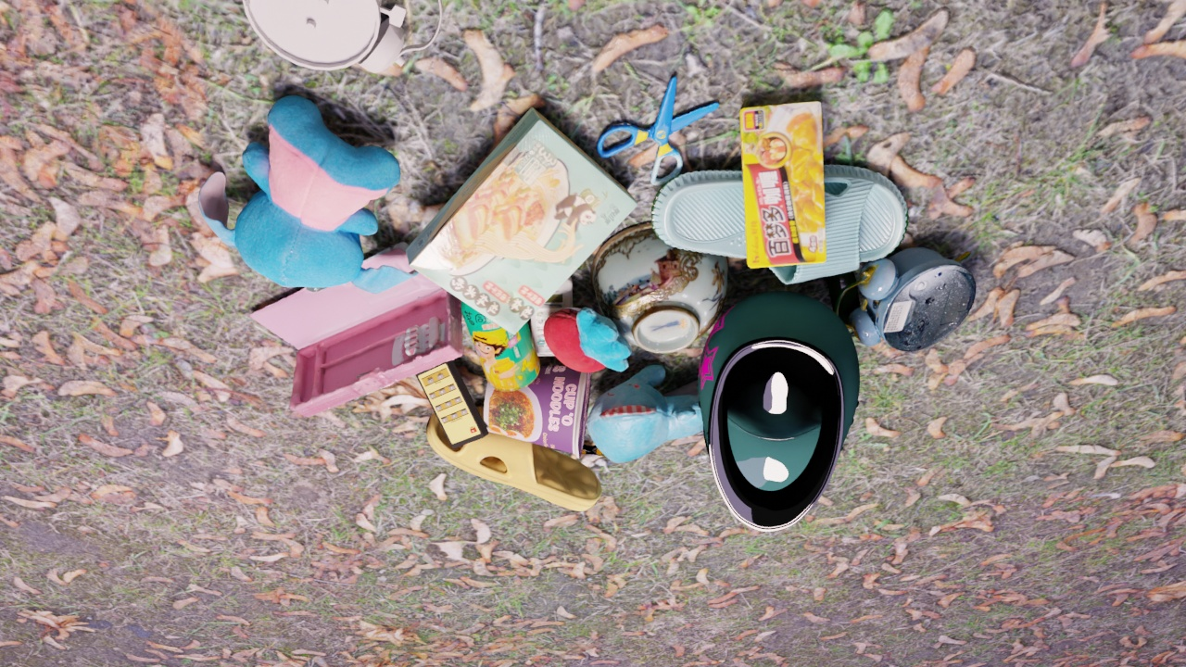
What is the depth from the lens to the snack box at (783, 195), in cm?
81.4
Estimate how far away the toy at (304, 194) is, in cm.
83.3
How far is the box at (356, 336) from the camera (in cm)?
96.8
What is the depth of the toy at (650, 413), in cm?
107.9
